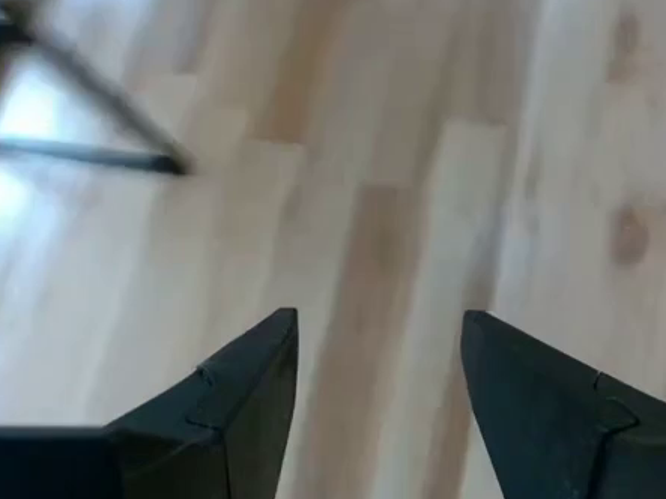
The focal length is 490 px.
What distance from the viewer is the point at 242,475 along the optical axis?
0.215 ft

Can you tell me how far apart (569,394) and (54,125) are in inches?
16.05

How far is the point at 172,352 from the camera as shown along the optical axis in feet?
0.993

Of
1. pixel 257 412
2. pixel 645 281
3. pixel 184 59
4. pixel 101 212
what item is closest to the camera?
pixel 257 412

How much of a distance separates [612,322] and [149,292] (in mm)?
275

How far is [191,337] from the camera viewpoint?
303 mm

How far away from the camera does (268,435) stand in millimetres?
79

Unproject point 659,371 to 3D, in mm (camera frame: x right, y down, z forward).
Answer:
(168, 63, 244)

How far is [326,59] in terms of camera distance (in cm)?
33.8

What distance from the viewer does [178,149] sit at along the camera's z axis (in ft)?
1.126

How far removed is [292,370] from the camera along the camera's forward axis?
0.318 ft

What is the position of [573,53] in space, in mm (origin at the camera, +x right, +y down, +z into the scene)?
(152, -124, 301)

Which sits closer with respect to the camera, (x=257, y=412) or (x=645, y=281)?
(x=257, y=412)

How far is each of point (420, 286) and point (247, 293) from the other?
0.106 meters

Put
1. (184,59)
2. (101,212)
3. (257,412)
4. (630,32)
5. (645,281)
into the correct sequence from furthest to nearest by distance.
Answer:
(184,59) > (101,212) > (630,32) > (645,281) > (257,412)

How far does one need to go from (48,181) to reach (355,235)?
23.3 cm

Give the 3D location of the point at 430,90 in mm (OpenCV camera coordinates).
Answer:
(64, -103, 315)

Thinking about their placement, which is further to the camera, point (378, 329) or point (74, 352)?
point (74, 352)

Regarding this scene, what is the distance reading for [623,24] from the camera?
29.9 cm

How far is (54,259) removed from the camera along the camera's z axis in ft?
1.113

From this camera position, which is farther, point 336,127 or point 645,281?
point 336,127

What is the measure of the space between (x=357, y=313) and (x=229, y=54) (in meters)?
0.213

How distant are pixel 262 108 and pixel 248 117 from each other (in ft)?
0.037
